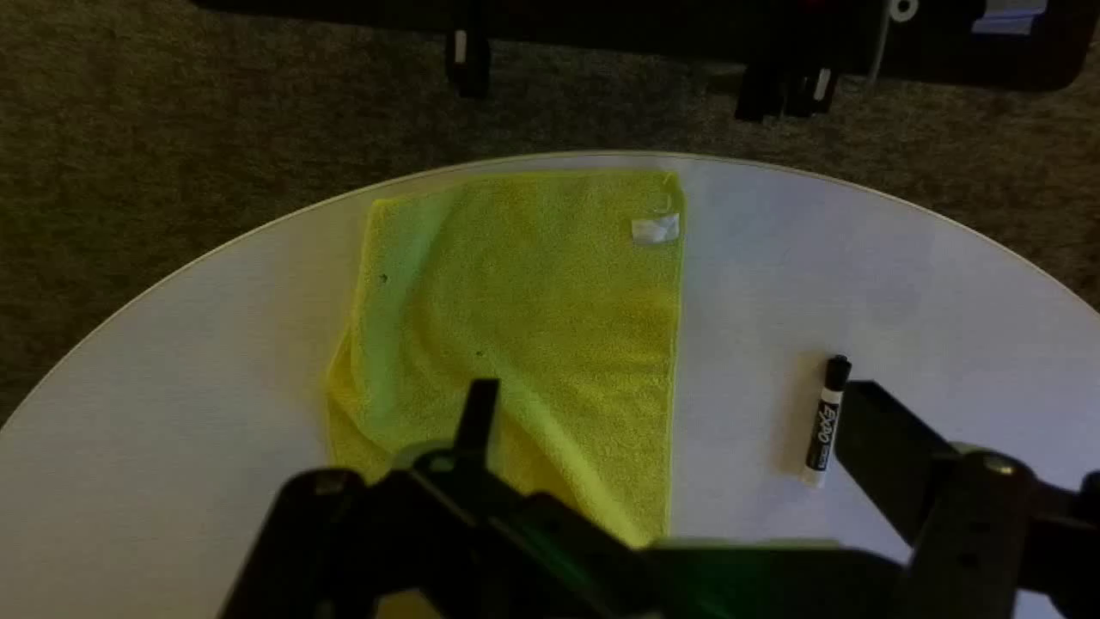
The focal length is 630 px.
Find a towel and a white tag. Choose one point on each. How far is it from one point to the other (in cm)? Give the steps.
Towel: pixel (517, 291), depth ≈ 50.5 cm
White tag: pixel (655, 230), depth ≈ 48.5 cm
Gap in the image plane ≈ 11.6 cm
Depth gap = 50.5 − 48.5 = 2.0 cm
Straight-line distance = √(gap in the image plane² + depth gap²) = √(11.6² + 2.0²) = 11.8 cm
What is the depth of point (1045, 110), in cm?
118.5
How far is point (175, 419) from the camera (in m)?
0.533
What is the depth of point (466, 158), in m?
1.221
